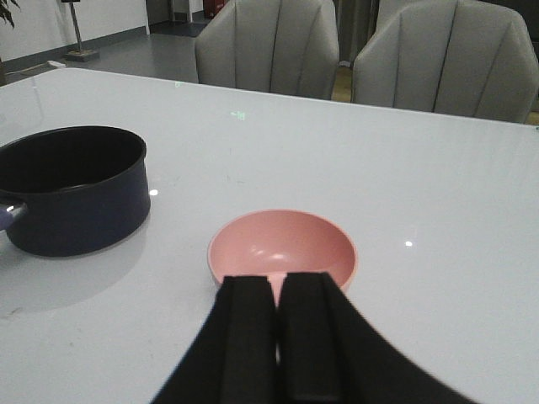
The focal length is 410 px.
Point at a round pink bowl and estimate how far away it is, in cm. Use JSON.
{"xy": [272, 243], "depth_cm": 42.3}
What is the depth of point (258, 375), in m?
0.081
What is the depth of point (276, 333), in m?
0.097
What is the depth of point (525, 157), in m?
0.666
